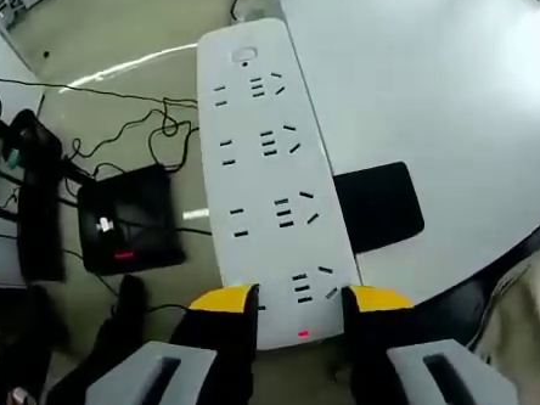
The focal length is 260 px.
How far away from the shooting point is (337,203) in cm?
13.8

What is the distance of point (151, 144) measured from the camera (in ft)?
3.196

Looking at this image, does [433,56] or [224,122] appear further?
[433,56]

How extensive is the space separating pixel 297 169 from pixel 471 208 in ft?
0.452

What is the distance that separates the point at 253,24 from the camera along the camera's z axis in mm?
169

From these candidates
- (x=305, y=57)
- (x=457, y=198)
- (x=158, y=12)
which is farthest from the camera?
(x=158, y=12)

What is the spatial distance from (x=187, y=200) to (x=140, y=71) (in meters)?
0.753

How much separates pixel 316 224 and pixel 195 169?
0.884m

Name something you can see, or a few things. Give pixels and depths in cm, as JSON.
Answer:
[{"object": "white table", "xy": [461, 72], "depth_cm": 17.9}, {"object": "black box", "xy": [127, 221], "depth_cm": 84.5}, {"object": "small red light", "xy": [304, 333], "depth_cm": 12.5}, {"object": "white power strip", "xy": [271, 175], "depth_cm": 14.4}, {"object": "switch", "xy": [243, 55], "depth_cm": 16.3}]

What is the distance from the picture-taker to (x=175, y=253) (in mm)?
861

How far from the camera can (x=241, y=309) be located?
0.090 meters

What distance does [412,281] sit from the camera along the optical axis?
0.141 metres

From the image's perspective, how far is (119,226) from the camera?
83.9 centimetres

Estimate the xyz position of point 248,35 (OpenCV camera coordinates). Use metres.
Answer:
(-0.019, -0.127, 0.166)

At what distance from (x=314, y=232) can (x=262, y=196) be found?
0.035 metres

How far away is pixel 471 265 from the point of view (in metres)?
0.141

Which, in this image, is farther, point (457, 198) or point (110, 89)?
point (110, 89)

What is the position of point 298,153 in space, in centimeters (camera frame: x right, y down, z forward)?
(1.6, -2.8, 14.5)
